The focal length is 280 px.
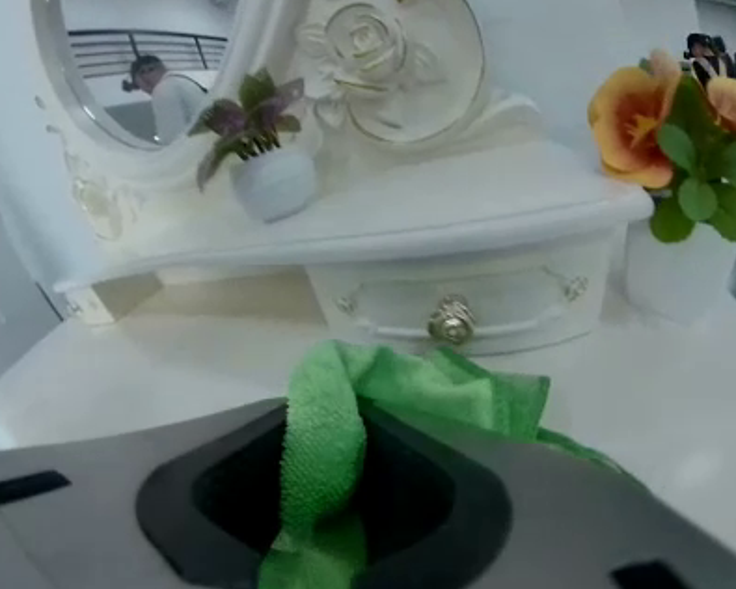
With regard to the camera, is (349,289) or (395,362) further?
(349,289)

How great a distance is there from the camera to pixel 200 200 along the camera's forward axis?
0.960 ft

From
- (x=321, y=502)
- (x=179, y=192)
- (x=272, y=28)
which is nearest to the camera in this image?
(x=321, y=502)

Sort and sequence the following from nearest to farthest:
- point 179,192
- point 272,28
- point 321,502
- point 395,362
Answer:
1. point 321,502
2. point 395,362
3. point 272,28
4. point 179,192

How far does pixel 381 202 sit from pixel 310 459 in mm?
132

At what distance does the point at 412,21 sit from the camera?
14.9cm

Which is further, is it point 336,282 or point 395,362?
point 336,282

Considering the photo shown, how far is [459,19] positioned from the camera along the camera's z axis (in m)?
0.143

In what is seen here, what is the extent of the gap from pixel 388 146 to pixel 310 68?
3.63 inches

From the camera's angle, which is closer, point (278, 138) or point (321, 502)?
point (321, 502)

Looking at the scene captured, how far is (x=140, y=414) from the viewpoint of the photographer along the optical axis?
0.184 m

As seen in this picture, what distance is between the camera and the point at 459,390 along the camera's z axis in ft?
0.361

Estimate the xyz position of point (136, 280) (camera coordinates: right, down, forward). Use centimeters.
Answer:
(-37.4, -1.3, 37.1)

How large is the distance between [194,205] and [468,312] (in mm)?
334

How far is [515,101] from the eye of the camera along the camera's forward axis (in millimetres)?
171

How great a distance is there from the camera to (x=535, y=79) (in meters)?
0.165

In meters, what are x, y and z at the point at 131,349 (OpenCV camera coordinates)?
(-0.277, 0.074, 0.269)

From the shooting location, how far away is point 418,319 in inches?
6.17

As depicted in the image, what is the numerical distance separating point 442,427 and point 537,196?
0.338 feet

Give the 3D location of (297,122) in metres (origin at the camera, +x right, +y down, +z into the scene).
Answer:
(-0.053, -0.132, 0.187)

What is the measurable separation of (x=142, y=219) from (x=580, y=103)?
1.807ft

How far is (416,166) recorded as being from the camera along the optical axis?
207 millimetres

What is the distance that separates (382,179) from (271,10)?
170 mm
